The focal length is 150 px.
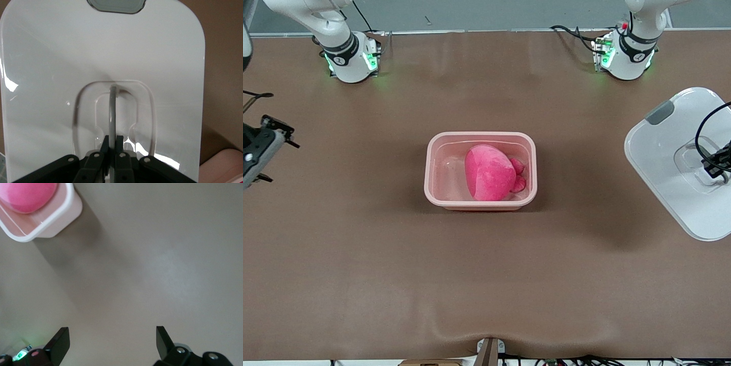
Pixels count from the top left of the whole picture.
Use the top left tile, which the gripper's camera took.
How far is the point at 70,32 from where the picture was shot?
0.147 meters

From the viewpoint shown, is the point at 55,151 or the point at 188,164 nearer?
the point at 55,151

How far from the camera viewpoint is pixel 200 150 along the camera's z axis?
7.25 inches

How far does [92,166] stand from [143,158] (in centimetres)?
3.9

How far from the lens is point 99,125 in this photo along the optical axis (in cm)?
16.2

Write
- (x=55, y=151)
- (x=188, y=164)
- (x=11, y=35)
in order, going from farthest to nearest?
(x=188, y=164), (x=55, y=151), (x=11, y=35)

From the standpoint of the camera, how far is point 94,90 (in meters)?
0.159

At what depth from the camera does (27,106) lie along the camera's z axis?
148mm

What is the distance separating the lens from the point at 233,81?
0.445 m

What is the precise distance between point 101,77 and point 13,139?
0.363 feet

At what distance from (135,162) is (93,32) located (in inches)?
5.03

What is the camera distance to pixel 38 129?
0.153 m

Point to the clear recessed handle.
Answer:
(112, 114)

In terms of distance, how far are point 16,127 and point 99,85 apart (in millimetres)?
95

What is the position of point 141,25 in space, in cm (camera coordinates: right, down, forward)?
(2.0, -7.1, 15.6)

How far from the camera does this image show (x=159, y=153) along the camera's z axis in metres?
0.178

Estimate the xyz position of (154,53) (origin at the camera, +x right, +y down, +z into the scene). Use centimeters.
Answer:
(3.5, -4.4, 16.1)

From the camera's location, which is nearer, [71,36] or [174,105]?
[71,36]
